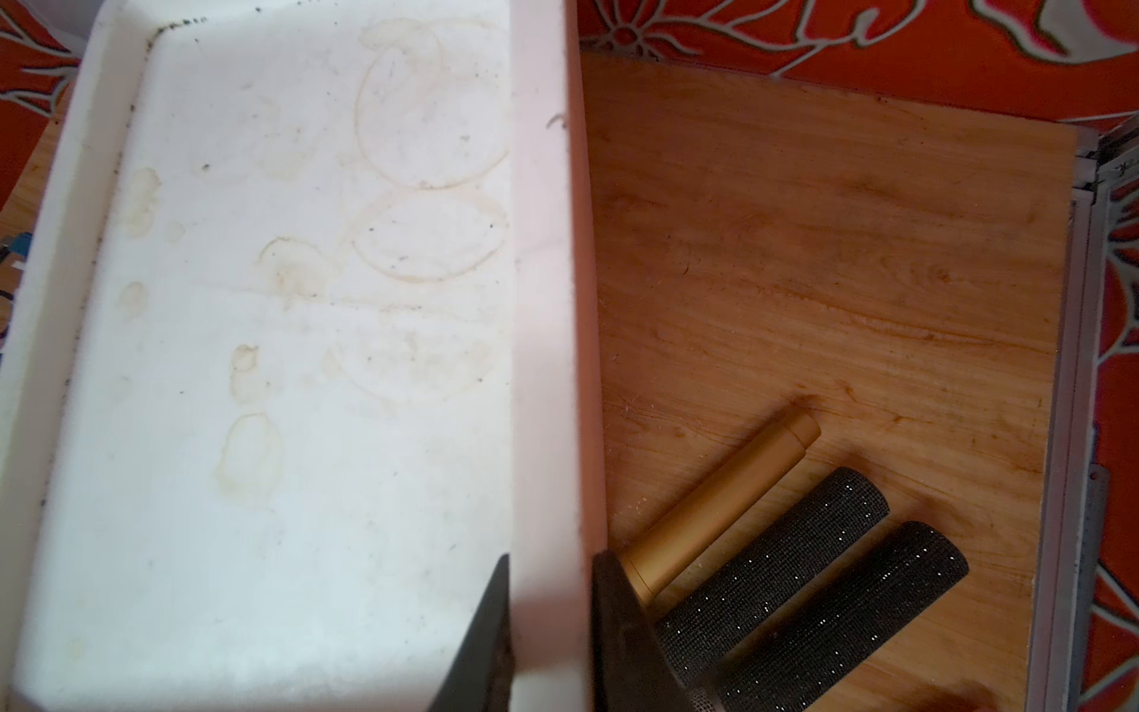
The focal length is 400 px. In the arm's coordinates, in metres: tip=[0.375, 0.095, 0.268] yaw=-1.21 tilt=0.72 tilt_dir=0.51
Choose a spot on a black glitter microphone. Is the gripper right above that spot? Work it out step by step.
Black glitter microphone: at (733, 601)
Where the gripper would land: (562, 578)
Error right in the picture ≈ 0.099 m
Error up in the picture ≈ -0.071 m
Picture right, in the arm's axes = (cos(yaw), sin(yaw)) = (cos(-1.21), sin(-1.21)) = (0.353, -0.936)
Picture up, in the arm's axes = (-sin(yaw), cos(yaw)) = (0.936, 0.353)
Move = error right × picture right + error up × picture up = 0.099 × (0.353, -0.936) + (-0.071) × (0.936, 0.353) = (-0.032, -0.118) m
Goal = tip + move = (0.375, 0.095) + (-0.032, -0.118) = (0.343, -0.023) m
Length of the move = √((-0.032)² + (-0.118)²) = 0.122 m
Lined up (within 0.02 m)? 0.122 ≥ 0.02, so no
